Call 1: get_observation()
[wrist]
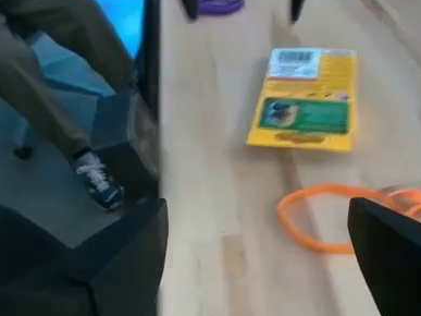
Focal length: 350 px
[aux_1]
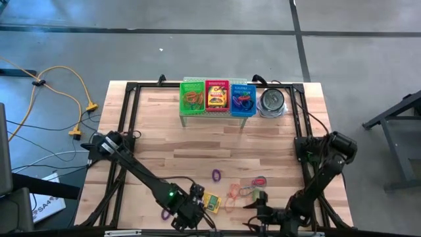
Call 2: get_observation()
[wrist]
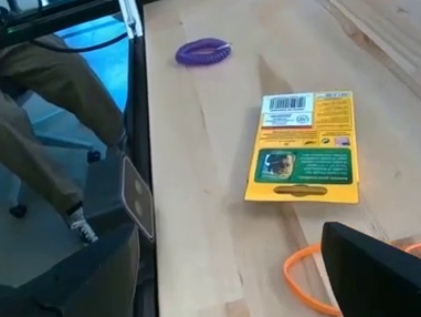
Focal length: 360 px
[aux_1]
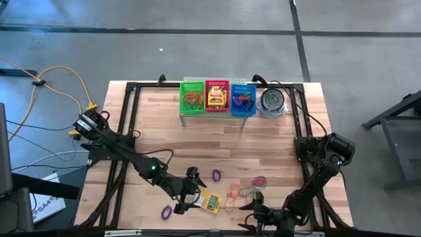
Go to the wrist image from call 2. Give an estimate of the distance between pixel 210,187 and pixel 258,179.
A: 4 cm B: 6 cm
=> A
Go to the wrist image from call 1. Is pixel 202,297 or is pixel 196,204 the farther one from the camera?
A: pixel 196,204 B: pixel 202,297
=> A
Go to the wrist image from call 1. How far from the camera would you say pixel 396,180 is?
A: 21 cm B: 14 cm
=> A
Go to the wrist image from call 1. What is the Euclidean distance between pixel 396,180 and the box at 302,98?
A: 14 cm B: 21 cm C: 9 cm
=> C
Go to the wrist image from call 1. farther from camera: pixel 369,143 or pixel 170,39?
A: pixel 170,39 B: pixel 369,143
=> A
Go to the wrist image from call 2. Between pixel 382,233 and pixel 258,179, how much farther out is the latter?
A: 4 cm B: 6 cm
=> A
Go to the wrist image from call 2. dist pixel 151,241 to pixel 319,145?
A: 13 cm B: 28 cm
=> A
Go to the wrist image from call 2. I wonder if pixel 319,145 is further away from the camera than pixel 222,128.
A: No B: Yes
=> A
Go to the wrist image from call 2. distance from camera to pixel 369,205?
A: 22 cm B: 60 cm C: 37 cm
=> A
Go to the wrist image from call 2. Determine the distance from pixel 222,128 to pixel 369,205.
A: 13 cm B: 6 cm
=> A
